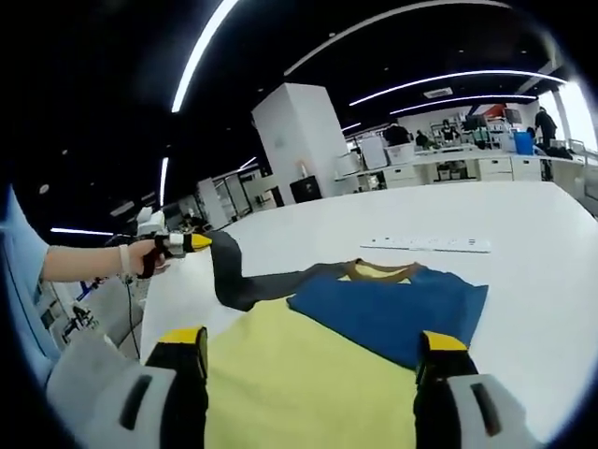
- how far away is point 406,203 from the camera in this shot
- 25.2 in
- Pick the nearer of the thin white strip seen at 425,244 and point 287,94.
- the thin white strip seen at 425,244
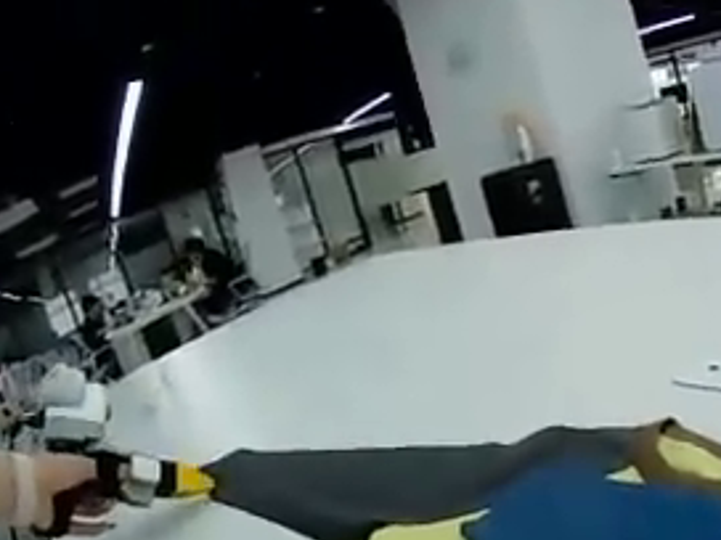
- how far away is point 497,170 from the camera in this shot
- 110.8 in
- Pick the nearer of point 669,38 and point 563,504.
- point 563,504
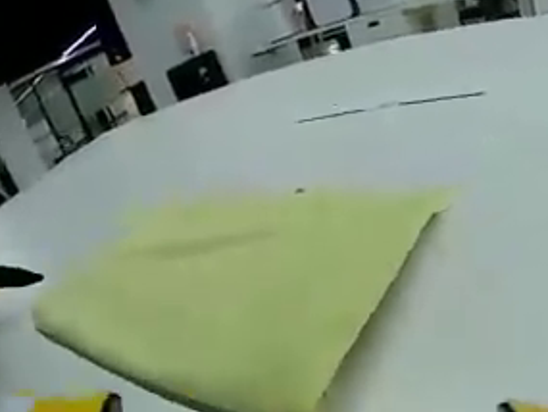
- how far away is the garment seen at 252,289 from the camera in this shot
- 11.2 in
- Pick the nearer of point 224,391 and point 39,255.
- point 224,391
